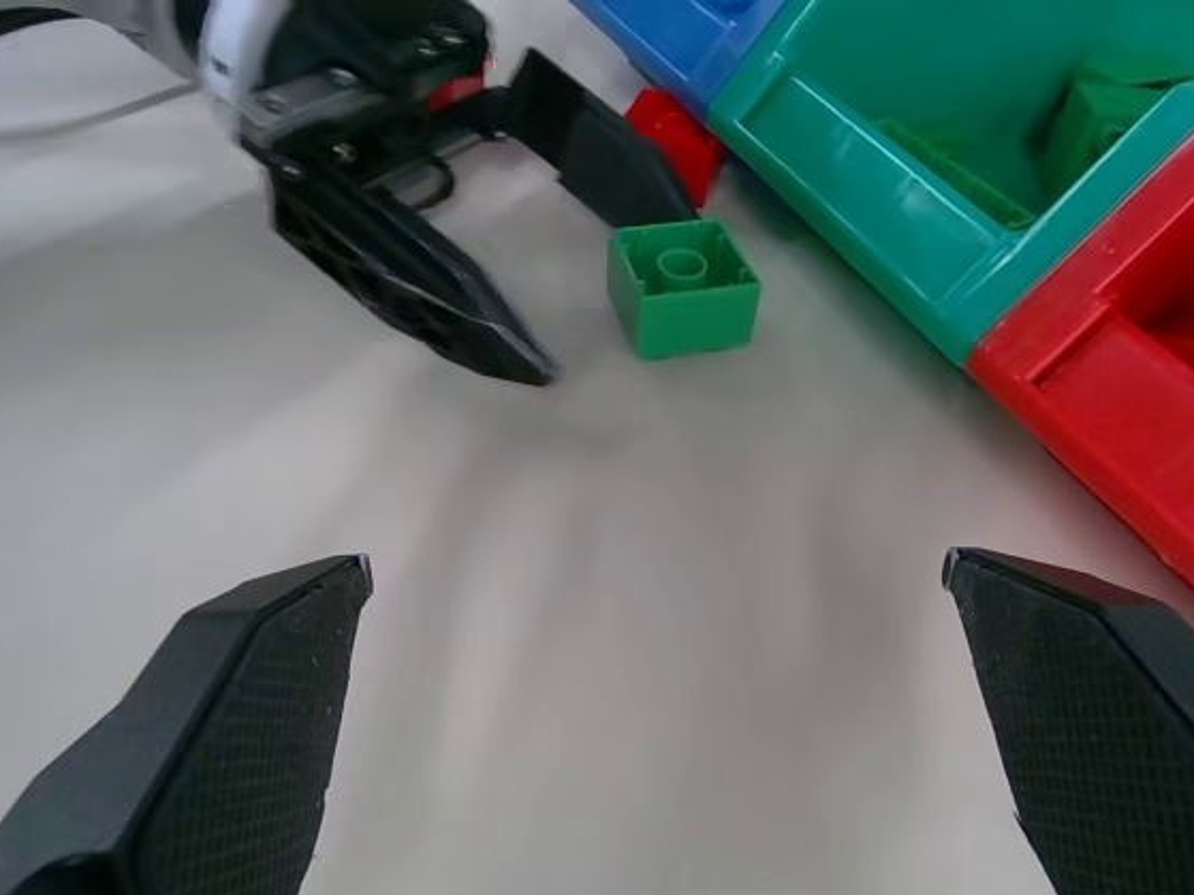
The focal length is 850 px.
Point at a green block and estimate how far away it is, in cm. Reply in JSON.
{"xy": [684, 289], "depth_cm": 21.2}
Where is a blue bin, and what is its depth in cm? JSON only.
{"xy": [688, 43], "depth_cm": 25.5}
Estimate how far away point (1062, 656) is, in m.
0.079
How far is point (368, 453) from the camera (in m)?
0.194
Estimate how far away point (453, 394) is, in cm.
20.8
